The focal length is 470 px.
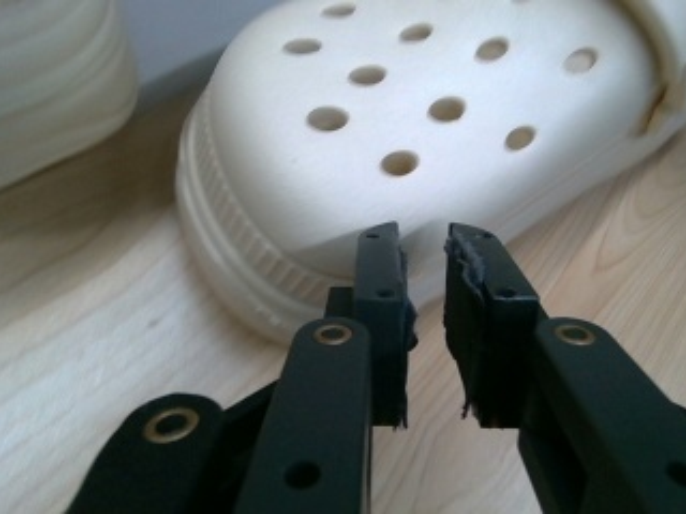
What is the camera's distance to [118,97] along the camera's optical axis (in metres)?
0.13

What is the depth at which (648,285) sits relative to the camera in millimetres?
196

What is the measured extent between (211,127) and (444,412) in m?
0.11

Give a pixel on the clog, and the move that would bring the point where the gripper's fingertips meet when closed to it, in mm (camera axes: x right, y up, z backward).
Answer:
(427, 118), offset (0, 32, 10)

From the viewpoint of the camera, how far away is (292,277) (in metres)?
0.10

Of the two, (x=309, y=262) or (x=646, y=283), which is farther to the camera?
(x=646, y=283)

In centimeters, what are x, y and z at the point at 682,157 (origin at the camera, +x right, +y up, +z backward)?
(18.6, 5.5, -24.0)

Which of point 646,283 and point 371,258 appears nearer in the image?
point 371,258

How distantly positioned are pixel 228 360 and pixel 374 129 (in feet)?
0.27

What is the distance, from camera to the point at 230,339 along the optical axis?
0.14 m

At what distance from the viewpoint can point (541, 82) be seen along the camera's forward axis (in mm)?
108

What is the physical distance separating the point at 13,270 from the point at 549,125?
148 mm

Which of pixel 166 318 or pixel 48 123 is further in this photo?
pixel 166 318

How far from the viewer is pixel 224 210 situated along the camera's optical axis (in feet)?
0.33

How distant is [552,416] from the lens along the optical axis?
0.07 meters

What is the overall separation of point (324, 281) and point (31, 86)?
76 mm

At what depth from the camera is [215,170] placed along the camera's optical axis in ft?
0.33

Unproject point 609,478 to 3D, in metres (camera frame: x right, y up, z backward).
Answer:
(0.029, -0.024, -0.049)
